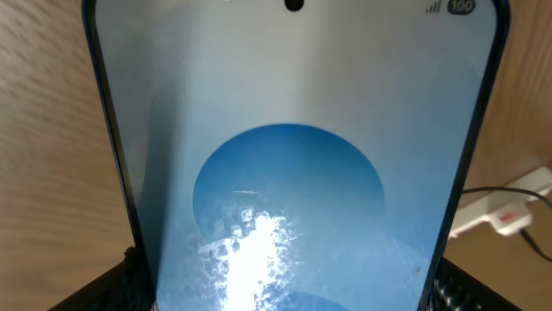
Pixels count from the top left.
In this image, the depth of pixel (340, 165) is roughly 7.1 centimetres.
Comparing pixel (189, 84) and pixel (66, 146), the more distant object is pixel (66, 146).
The z-distance from the camera to pixel (178, 149) is 7.2 centimetres.
Seen from the camera, pixel (34, 16) lies at a depth of 8.3 centimetres.
The image puts pixel (203, 208) at a depth of 7.7 centimetres.
The distance from pixel (203, 208) to pixel (361, 291) is 4.5 centimetres.
